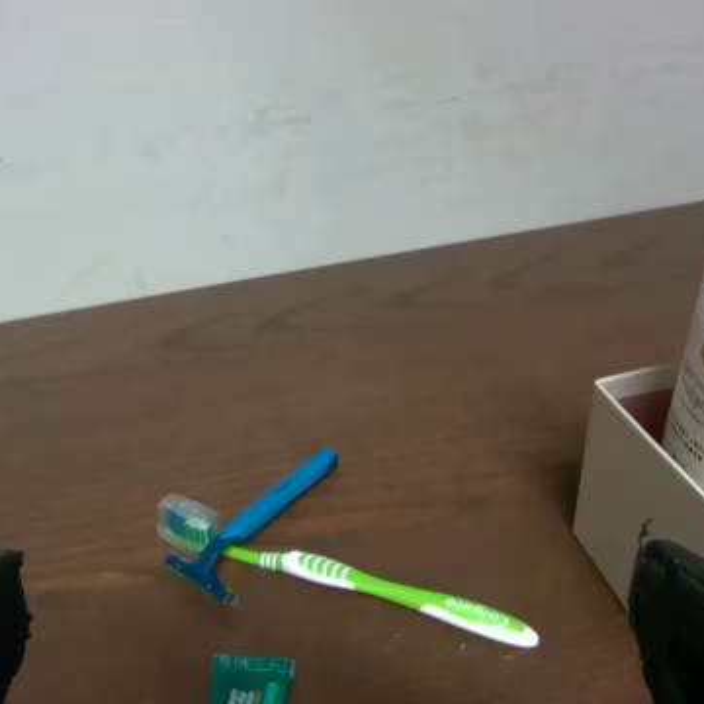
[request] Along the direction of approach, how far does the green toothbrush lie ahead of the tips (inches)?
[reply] approx. 7.1 inches
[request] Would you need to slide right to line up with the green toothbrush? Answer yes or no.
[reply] no
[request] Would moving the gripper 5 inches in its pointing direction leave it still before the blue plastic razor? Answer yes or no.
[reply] yes
